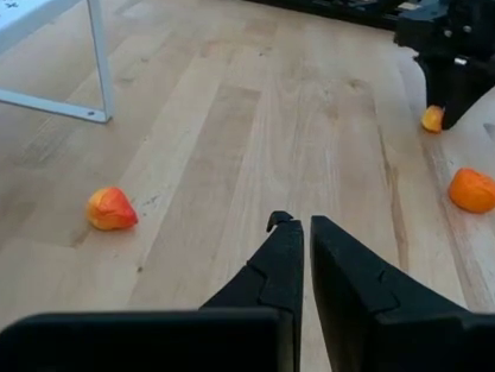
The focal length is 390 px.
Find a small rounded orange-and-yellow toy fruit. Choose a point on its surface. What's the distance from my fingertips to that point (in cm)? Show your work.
Where the fingertips would meet: at (303, 229), depth ≈ 11.0 cm
Small rounded orange-and-yellow toy fruit: at (110, 213), depth ≈ 26.8 cm
Ahead = object depth - fingertip depth = 26.8 - 11.0 = 15.8 cm
Right of the fingertips ≈ -11.9 cm
Down from the fingertips ≈ 1.7 cm
Total distance = √(ahead² + right² + down²) = √(15.8² + (-11.9)² + 1.7²) = 19.9 cm
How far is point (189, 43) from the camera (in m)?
0.515
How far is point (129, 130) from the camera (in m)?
0.366
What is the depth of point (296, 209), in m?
0.323
